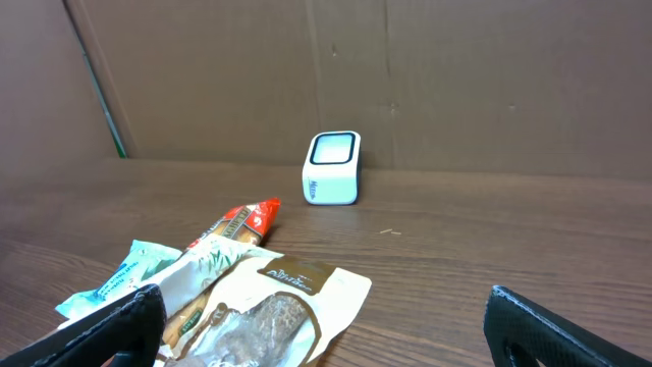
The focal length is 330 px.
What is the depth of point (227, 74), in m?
0.73
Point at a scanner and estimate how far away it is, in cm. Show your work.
Position in the image: (333, 168)
Opposite edges: (303, 168), (359, 168)
Size in the image = 359 − 303 = 56 px
True size ≈ 9.1 cm
Distance from the camera = focal length × true size / size in the image = 330 × 9.1 / 56 = 53.6 cm
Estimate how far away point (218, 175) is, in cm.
74.0
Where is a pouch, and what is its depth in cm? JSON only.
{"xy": [267, 311], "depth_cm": 30.9}
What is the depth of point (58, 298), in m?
0.41
